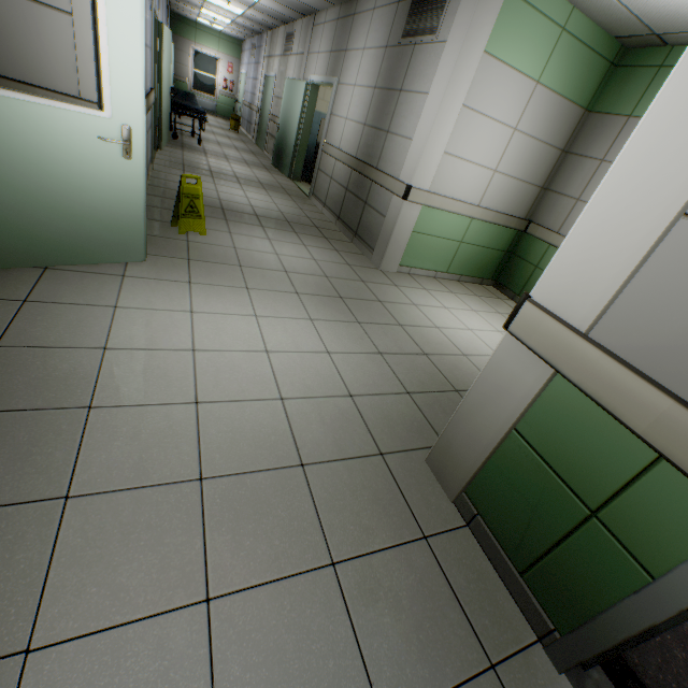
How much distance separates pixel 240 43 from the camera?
52.4 feet

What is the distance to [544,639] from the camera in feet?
4.72

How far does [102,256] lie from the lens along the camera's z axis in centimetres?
281

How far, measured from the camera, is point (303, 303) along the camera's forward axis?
3369mm

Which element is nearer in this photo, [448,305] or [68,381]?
[68,381]

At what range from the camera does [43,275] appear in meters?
2.53

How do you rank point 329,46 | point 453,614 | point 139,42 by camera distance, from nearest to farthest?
point 453,614 → point 139,42 → point 329,46

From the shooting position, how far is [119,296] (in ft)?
8.52

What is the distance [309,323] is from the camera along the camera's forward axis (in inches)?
122

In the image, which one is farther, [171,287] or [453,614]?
[171,287]

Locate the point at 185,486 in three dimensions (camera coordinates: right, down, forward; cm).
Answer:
(-72, 65, 156)

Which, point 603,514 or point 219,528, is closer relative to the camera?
point 603,514

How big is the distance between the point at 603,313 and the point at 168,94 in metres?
9.20

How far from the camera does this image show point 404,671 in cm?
124

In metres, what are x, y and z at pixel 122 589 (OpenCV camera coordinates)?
(-0.77, 0.86, 1.20)

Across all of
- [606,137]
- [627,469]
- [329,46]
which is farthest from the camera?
[329,46]

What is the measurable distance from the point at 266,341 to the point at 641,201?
2.25 metres

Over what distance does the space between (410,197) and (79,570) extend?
4.50 meters

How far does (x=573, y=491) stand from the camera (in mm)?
1370

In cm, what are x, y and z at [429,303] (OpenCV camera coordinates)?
(109, -51, 437)

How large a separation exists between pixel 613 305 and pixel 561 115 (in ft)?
15.4

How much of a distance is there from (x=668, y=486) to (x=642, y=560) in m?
0.28

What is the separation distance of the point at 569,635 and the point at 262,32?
1641cm
